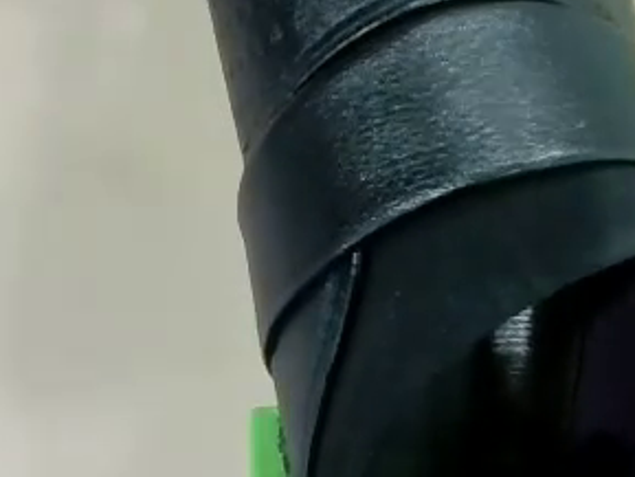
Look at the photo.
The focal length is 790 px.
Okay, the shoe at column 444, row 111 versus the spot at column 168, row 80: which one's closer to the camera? The shoe at column 444, row 111, it seems.
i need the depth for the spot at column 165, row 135 31.6 centimeters.
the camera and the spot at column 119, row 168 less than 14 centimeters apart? No.
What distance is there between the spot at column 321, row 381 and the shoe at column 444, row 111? approx 3.8 centimeters
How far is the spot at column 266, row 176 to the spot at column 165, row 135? It's about 21.2 centimeters.
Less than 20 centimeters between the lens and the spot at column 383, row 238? Yes.
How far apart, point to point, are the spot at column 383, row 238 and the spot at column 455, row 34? Straight line: 3.0 centimeters.
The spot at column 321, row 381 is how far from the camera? About 10.1 centimeters.
